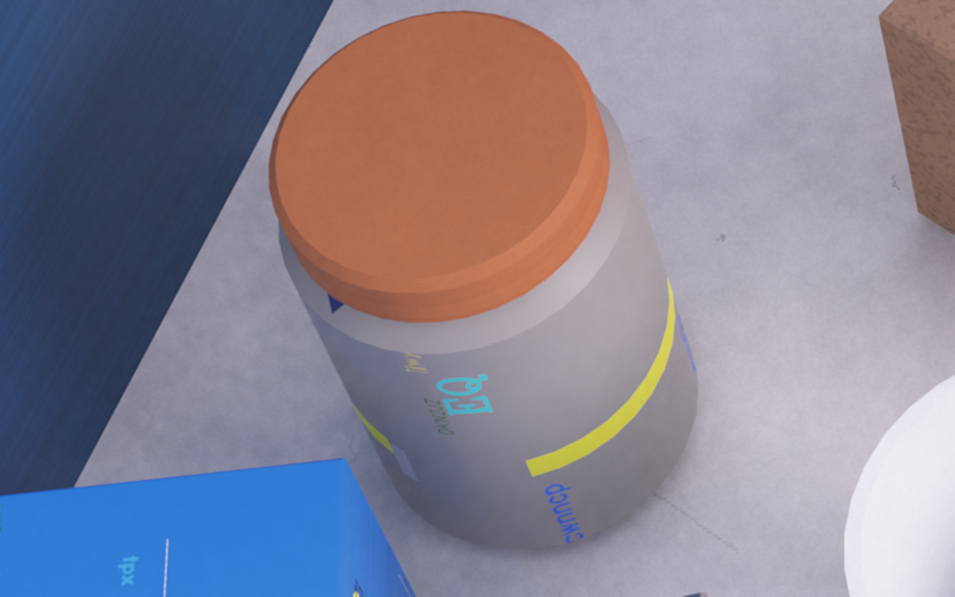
the point at <605, 483> z-depth (inches)	28.5
sensor-to-jar at <485, 277> distance (inches)	25.8
depth to the point at <913, 0> (inches)	27.8
the point at <610, 418> distance to camera (inches)	27.9
the point at <31, 582> depth estimate (inches)	27.2
sensor-to-point at <51, 133> distance (inches)	28.8
